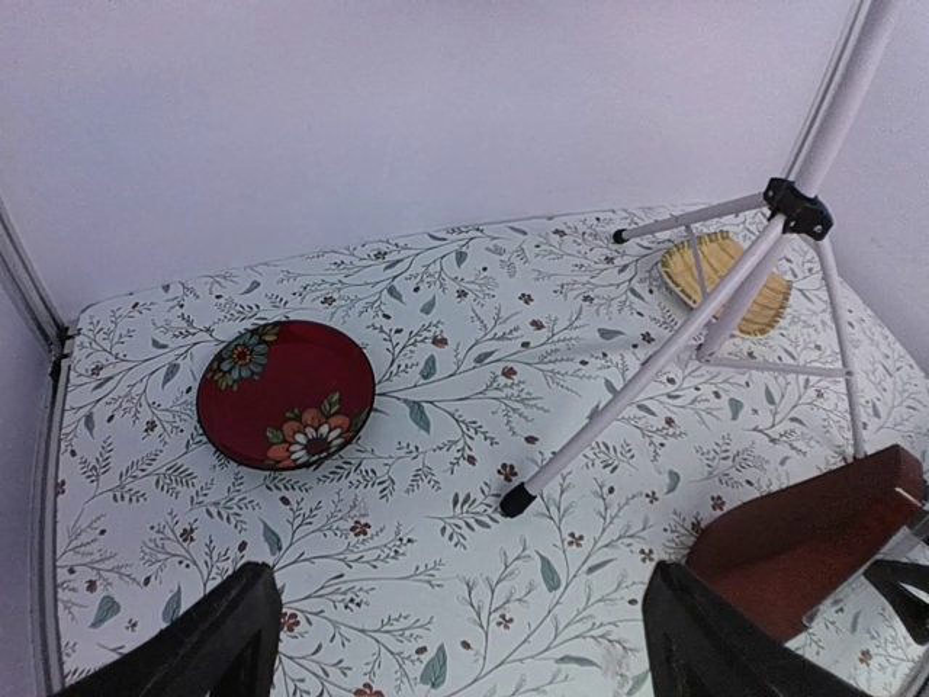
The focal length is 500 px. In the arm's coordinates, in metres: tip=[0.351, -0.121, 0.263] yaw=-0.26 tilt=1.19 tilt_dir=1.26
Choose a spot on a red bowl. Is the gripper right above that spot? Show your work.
Red bowl: pixel (286, 394)
Going straight down, the gripper lands at: (417, 675)
Offset right in the image ~ -0.126 m
Offset up in the image ~ 0.222 m
Image right, in the arm's axes = (cos(yaw), sin(yaw)) = (cos(-0.26), sin(-0.26)) = (0.966, -0.257)
Image up, in the arm's axes = (-sin(yaw), cos(yaw)) = (0.257, 0.966)
Move = offset right * image right + offset up * image up = -0.126 * (0.966, -0.257) + 0.222 * (0.257, 0.966) = (-0.065, 0.247) m
New position = tip + move = (0.351, -0.121) + (-0.065, 0.247) = (0.286, 0.126) m
Distance to move = sqrt((-0.065)**2 + 0.247**2) = 0.255 m
Lined up (within 0.02 m)? 0.255 >= 0.02, so no
